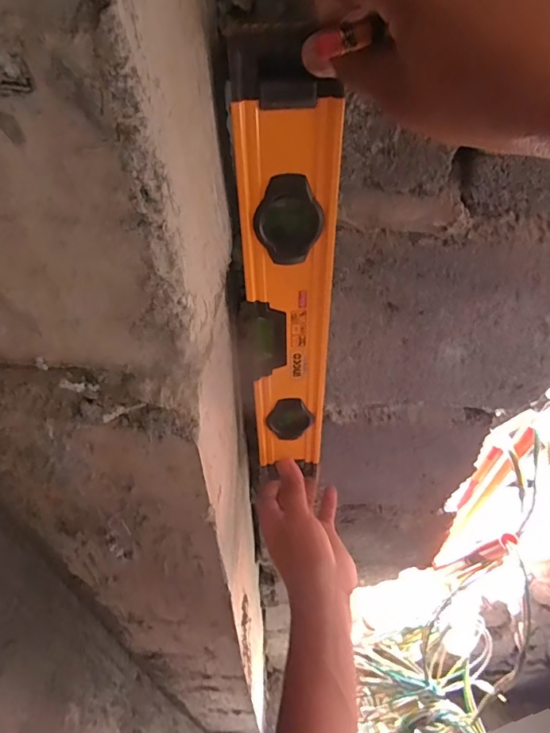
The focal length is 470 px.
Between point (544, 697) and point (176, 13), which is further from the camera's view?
point (544, 697)

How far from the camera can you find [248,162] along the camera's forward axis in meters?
0.27

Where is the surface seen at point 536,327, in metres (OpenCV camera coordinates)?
(0.210, -0.031, 0.380)

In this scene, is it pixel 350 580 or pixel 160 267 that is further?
pixel 350 580

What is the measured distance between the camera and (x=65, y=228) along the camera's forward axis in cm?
16.8

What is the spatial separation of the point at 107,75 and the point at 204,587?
14.93 inches

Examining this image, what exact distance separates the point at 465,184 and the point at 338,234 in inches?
3.35

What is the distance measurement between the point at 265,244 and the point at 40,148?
0.560ft

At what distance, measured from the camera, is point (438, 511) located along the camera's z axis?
625 millimetres

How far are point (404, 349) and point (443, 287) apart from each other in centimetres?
6.9

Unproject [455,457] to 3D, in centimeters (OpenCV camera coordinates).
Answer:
(20.3, 10.2, 53.1)

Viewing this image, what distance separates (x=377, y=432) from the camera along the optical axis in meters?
0.50

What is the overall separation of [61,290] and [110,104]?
79 millimetres

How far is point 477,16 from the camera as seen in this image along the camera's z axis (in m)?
0.16

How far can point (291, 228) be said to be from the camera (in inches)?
12.04

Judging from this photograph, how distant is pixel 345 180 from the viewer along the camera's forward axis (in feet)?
0.99

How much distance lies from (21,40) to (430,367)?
14.41 inches

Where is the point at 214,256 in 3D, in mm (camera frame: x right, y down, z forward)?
(-31, -57, 247)

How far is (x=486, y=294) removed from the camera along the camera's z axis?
35.8 cm

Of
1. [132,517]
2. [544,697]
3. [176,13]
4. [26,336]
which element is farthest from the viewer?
[544,697]

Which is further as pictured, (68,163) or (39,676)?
(39,676)

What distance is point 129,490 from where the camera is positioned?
29.6 centimetres

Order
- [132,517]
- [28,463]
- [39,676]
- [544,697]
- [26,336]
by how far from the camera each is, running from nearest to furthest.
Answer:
1. [26,336]
2. [28,463]
3. [132,517]
4. [39,676]
5. [544,697]
